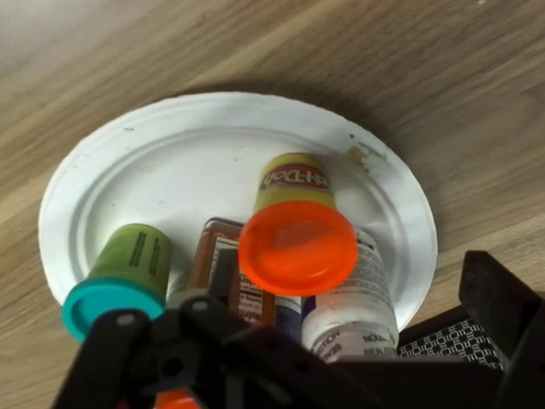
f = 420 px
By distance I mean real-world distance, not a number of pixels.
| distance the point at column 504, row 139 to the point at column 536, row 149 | 1.8 centimeters. |
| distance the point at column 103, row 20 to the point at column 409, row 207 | 16.4 centimeters. |
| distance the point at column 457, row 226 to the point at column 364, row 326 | 9.6 centimeters. |
